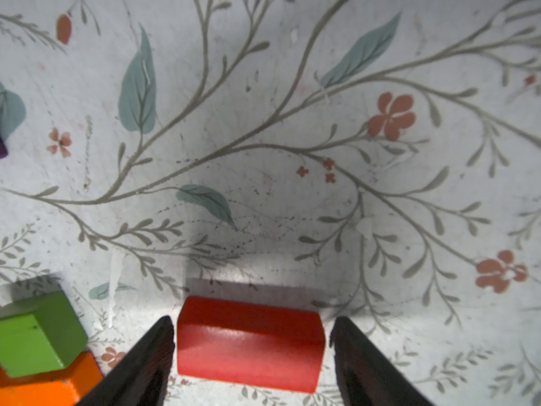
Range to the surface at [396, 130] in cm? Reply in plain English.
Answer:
Roughly 8.3 cm from the viewpoint.
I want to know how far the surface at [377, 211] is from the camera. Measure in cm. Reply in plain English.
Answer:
The depth is 9.2 cm.
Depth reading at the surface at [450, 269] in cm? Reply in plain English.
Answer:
Around 9.8 cm.
